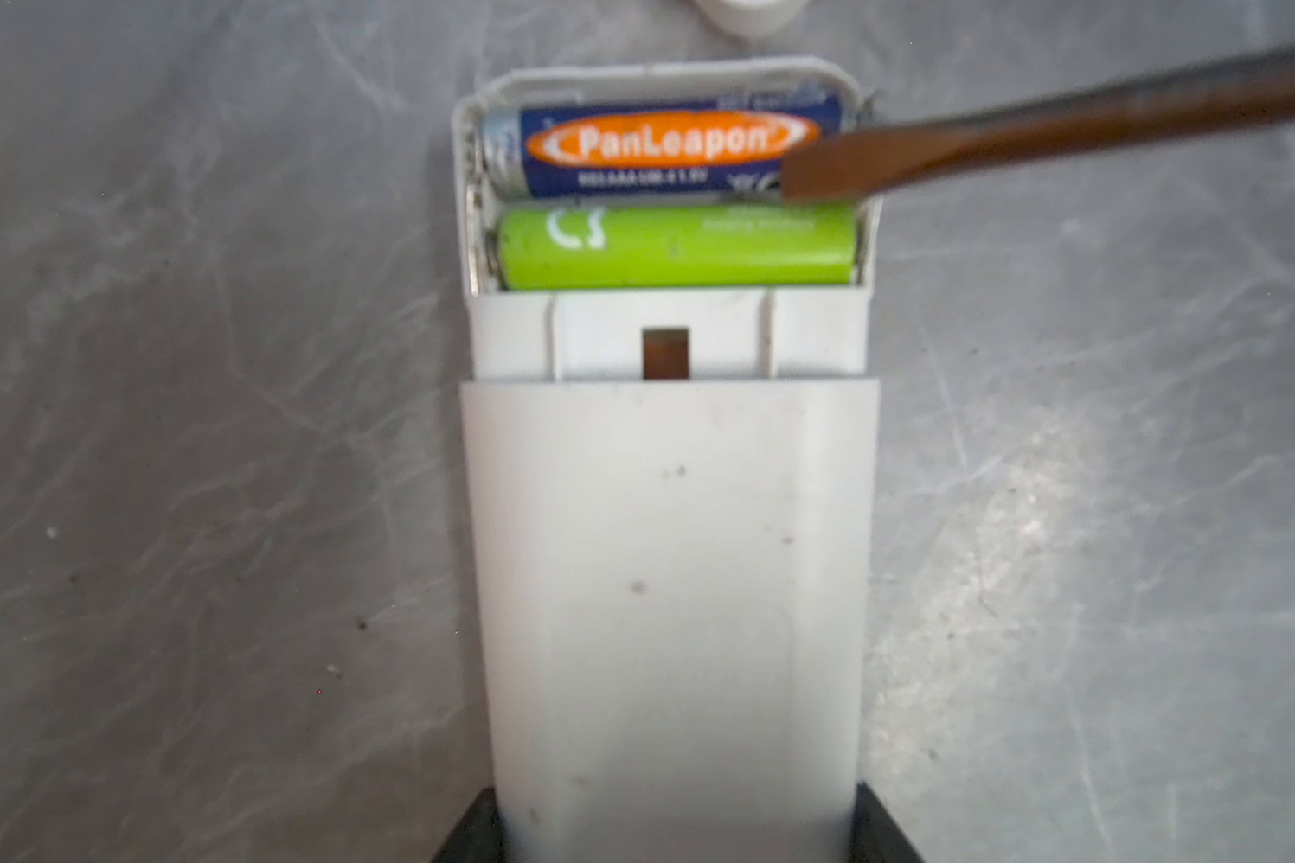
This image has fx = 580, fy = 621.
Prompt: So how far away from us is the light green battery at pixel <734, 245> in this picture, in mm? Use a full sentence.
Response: From where the picture was taken, the light green battery at pixel <734, 245> is about 70 millimeters away.

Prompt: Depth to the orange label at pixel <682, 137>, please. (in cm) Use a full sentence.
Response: The camera sees the orange label at pixel <682, 137> at a depth of 6.9 centimeters.

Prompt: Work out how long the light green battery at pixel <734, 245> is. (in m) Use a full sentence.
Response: The actual length of the light green battery at pixel <734, 245> is close to 0.044 meters.

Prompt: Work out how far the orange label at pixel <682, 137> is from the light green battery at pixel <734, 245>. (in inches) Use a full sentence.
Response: In the real scene, the orange label at pixel <682, 137> and the light green battery at pixel <734, 245> are separated by 0.5 inches, point to point.

